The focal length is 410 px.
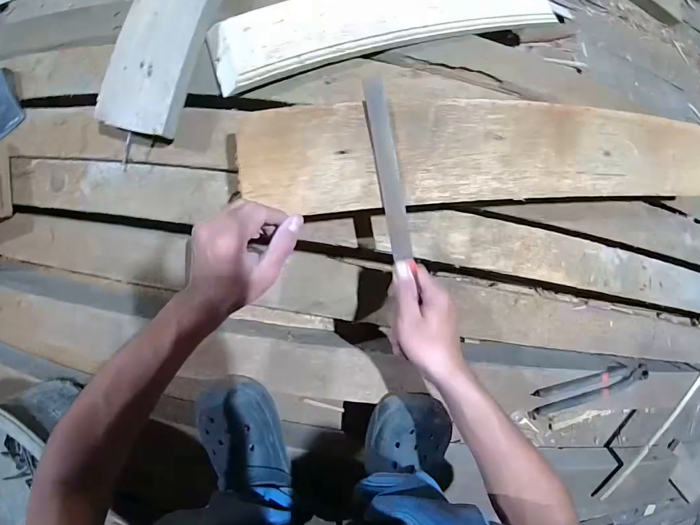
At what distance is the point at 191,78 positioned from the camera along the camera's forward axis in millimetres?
438

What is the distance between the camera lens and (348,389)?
51.0 centimetres

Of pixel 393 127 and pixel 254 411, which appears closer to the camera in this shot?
pixel 393 127

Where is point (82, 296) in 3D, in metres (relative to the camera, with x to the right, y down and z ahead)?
(-0.355, 0.038, 0.451)

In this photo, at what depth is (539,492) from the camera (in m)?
0.311

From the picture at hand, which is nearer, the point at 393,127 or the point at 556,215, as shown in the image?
the point at 393,127

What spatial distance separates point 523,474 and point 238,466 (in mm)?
343

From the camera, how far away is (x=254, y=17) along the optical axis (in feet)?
1.388

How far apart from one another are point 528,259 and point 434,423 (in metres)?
0.251

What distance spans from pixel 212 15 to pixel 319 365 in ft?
1.558

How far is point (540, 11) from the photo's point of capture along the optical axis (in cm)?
46.5

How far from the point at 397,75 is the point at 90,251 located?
0.451 meters

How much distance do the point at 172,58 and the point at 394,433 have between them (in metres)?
0.529

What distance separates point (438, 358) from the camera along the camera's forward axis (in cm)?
36.9

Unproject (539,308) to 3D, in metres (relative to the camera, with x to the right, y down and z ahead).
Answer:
(0.262, 0.062, 0.517)

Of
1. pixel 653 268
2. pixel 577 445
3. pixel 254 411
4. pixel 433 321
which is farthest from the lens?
pixel 577 445

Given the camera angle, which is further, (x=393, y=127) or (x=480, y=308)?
(x=480, y=308)

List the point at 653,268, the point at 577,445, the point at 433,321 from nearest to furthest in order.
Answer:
1. the point at 433,321
2. the point at 653,268
3. the point at 577,445

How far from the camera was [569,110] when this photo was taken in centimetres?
41.9

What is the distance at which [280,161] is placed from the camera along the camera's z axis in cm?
40.1

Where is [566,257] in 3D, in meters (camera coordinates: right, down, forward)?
(0.300, -0.011, 0.508)

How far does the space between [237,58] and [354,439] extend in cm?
57.2

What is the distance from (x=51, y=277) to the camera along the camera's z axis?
0.448m
